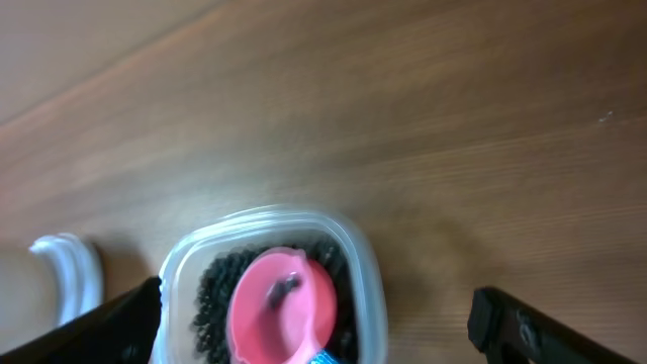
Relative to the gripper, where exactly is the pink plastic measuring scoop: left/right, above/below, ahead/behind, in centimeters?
2.7 centimeters left, 10.3 centimeters down and 9.2 centimeters forward
